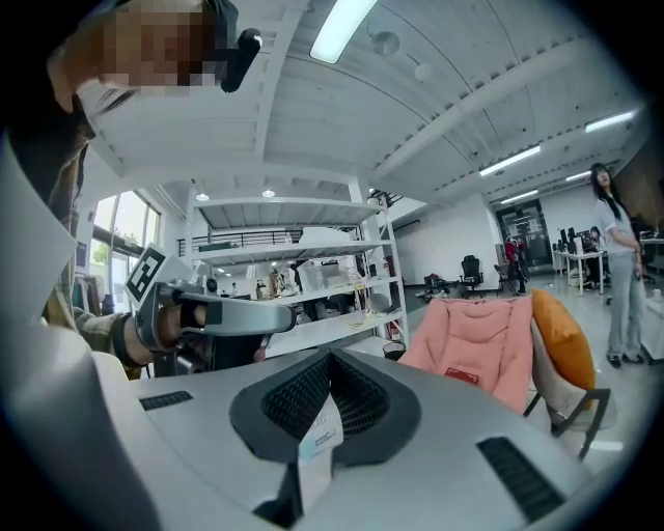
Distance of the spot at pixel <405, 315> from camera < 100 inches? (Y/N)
Y.
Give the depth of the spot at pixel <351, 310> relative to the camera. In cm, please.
Approximately 220.4 centimeters.
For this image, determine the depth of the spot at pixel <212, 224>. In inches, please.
The spot at pixel <212, 224> sits about 54.3 inches away.
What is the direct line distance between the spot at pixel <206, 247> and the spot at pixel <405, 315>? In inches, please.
~83.9 inches
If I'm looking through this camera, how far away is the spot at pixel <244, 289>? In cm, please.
I'd say 134.7 centimeters.
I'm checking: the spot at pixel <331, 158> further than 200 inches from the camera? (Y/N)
N.
